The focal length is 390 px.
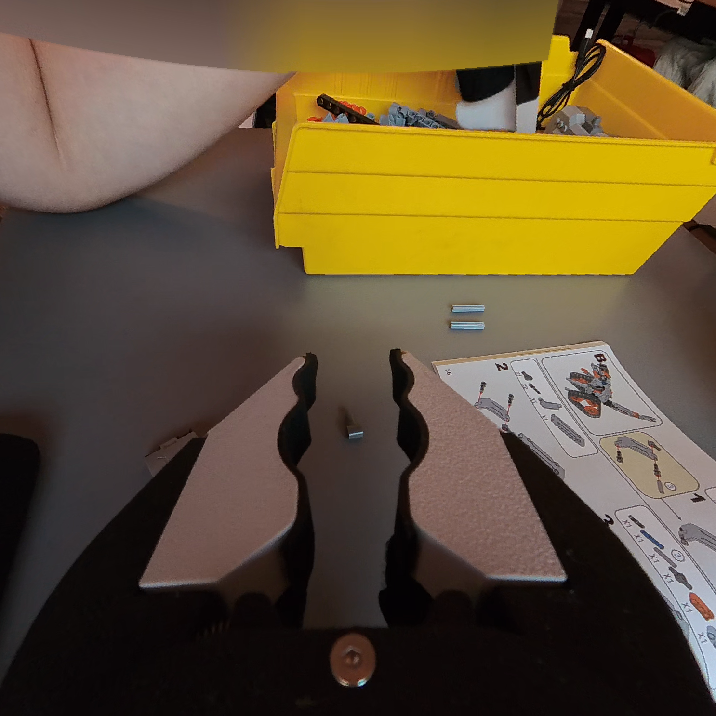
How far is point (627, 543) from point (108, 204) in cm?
41.3

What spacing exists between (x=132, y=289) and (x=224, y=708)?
269mm

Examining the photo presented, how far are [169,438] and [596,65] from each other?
460 millimetres

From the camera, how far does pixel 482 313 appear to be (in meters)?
0.277

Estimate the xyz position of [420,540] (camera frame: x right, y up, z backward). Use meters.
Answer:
(0.011, -0.033, -0.067)

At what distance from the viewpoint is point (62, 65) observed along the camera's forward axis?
0.840 ft

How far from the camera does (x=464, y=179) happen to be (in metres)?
0.235

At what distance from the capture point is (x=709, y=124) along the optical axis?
0.273 m

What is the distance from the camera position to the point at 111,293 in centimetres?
25.7

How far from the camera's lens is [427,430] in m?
0.094

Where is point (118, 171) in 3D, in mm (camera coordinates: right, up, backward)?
(-175, 134, -298)

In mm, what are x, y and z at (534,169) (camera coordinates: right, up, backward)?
(102, 107, -234)

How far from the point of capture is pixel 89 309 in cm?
24.6

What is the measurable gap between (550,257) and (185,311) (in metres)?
0.261

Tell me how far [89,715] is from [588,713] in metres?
0.058

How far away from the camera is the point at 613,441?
209 millimetres

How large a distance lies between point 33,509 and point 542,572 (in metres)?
0.204

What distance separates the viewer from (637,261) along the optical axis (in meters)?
0.309
